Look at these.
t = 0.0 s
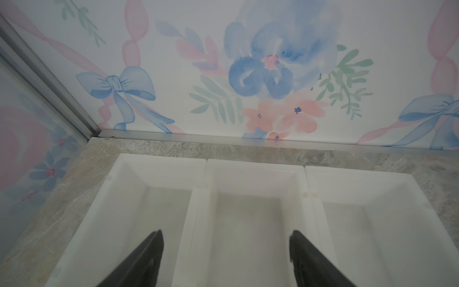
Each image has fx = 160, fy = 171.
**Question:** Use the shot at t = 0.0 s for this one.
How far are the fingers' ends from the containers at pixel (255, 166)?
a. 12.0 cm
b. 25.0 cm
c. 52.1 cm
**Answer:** a

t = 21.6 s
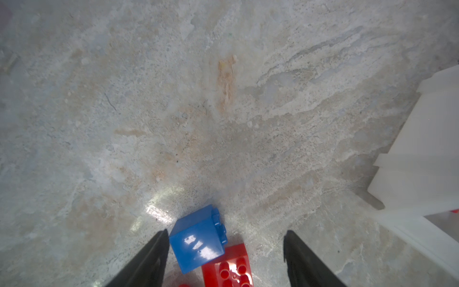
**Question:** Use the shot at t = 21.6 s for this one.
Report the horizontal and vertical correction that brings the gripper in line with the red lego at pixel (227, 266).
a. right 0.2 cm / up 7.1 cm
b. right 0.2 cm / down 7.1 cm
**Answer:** b

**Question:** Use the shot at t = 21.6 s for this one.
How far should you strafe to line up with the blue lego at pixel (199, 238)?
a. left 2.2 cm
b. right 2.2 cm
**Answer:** a

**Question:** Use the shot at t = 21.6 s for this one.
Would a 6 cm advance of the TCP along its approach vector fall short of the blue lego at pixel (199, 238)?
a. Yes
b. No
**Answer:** b

